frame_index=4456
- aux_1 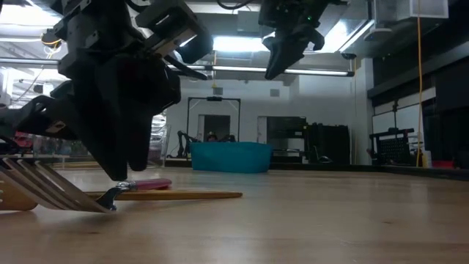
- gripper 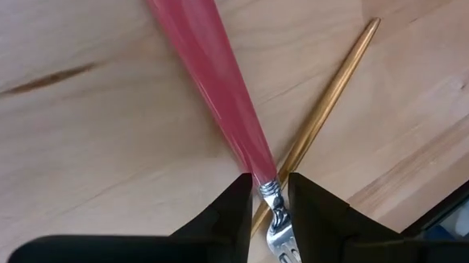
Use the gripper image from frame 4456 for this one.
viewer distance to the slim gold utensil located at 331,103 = 13 centimeters
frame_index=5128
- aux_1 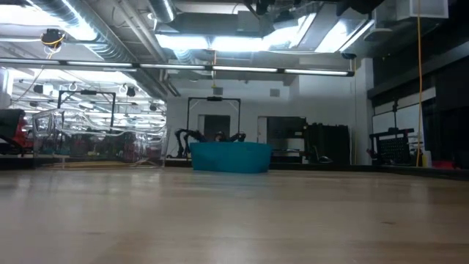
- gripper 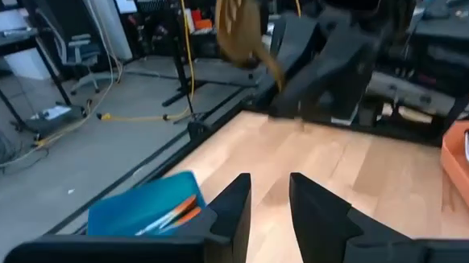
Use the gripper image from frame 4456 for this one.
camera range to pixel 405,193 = 20 centimeters
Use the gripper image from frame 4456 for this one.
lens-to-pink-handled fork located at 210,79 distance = 10 centimeters
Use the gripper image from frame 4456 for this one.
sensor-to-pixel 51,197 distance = 10 centimeters
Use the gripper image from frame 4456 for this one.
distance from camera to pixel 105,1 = 8 centimeters
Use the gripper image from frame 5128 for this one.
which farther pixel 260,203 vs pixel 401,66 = pixel 260,203
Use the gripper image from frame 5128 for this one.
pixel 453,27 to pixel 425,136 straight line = 47 centimeters
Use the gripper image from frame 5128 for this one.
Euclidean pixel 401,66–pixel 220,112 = 263 centimeters
